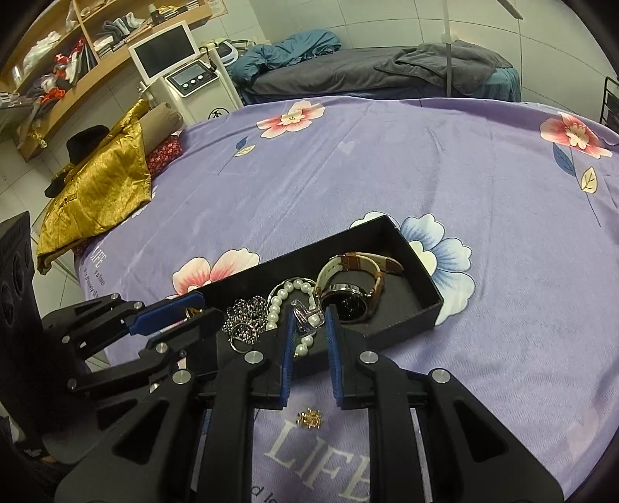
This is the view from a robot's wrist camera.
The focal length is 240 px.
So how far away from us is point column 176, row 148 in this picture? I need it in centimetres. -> 56.5 cm
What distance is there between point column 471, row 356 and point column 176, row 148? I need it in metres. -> 0.757 m
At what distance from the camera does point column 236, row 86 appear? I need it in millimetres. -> 1266 mm
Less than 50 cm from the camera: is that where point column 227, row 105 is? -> nope
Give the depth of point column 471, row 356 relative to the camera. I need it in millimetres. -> 129 mm
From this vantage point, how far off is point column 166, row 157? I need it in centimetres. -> 55.5 cm
